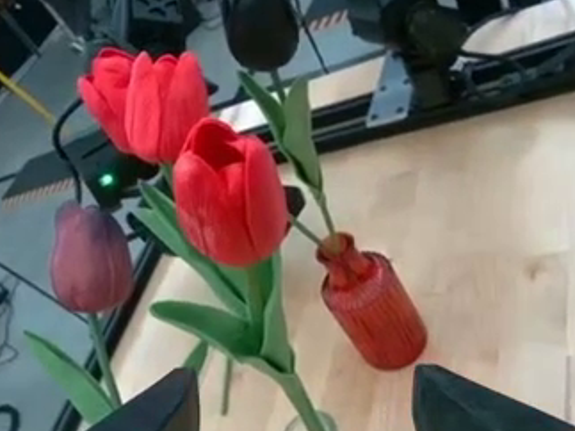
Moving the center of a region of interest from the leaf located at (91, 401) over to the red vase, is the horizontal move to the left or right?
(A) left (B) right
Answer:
(B) right
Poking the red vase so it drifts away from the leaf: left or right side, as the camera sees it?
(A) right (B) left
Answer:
(B) left
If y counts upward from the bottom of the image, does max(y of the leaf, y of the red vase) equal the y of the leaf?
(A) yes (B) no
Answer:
(B) no
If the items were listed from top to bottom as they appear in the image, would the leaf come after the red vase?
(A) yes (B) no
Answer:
(A) yes
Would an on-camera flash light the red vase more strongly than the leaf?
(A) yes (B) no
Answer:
(B) no
